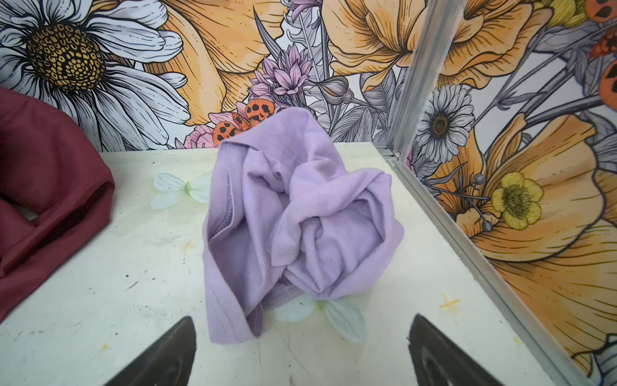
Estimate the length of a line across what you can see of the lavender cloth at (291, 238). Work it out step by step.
True size: about 15.5 cm
Edges: (247, 131), (317, 298)
Size in pixels = sqrt((317 - 247)^2 + (298 - 131)^2) = 181 px
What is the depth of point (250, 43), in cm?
34.0
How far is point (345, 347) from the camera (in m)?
0.181
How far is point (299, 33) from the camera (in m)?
0.342
